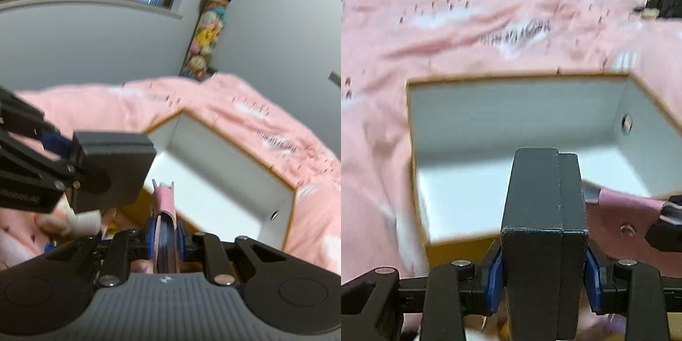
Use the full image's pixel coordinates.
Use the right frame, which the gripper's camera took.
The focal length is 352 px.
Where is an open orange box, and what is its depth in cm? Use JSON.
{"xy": [681, 133], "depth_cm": 39.2}
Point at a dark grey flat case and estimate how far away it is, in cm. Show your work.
Pixel: (545, 208)
Edges: (501, 246), (586, 246)
Size in pixels = 586 - 501 = 85 px
Physical size ~ 3.1 cm
Distance from the camera = focal length * physical size / size in pixels = 352 * 3.1 / 85 = 12.8 cm
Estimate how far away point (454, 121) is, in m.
0.418
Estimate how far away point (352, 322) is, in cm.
6.2
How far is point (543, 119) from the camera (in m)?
0.468
